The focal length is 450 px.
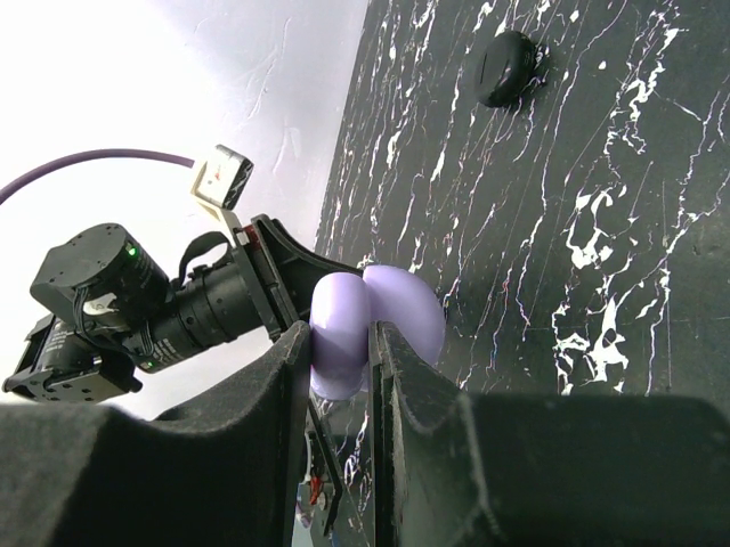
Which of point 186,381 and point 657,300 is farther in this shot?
point 186,381

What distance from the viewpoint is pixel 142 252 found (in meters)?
0.308

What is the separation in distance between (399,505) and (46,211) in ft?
2.560

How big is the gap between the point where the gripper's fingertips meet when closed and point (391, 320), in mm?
18

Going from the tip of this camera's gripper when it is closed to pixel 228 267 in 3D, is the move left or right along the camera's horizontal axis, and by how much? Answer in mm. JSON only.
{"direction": "left", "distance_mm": 92}

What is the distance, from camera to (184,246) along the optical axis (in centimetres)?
74.7

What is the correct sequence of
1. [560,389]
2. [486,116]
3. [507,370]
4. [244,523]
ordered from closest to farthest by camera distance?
[244,523] → [560,389] → [507,370] → [486,116]

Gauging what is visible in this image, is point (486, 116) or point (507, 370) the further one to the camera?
point (486, 116)

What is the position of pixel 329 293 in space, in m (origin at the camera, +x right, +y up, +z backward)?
(-0.012, -0.005, -0.147)

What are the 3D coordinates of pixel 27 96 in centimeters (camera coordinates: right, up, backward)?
(-47.2, 25.4, -62.0)

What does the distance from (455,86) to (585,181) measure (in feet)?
0.633

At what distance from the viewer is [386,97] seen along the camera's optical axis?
1.799ft

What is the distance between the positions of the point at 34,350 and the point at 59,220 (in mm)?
426

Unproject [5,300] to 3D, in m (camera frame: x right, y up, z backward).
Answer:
(-0.560, -0.035, -0.688)

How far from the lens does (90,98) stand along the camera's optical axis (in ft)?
2.110

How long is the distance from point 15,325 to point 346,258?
550 millimetres

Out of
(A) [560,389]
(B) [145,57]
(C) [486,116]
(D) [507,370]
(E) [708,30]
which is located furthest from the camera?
(B) [145,57]

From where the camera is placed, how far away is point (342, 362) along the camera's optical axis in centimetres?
14.3

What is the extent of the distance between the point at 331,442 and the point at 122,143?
535mm

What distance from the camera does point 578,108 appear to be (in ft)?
0.817

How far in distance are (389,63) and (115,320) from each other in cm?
43.5

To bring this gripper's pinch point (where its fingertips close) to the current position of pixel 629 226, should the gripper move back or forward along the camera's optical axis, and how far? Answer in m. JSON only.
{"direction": "forward", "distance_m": 0.059}

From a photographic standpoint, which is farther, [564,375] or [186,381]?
[186,381]

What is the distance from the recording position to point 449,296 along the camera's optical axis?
34.5cm

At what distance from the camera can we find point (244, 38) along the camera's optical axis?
675 mm

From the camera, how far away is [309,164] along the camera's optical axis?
76.2 centimetres

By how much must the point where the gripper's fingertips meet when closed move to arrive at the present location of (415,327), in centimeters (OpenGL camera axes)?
(2.6, -0.1, -0.8)
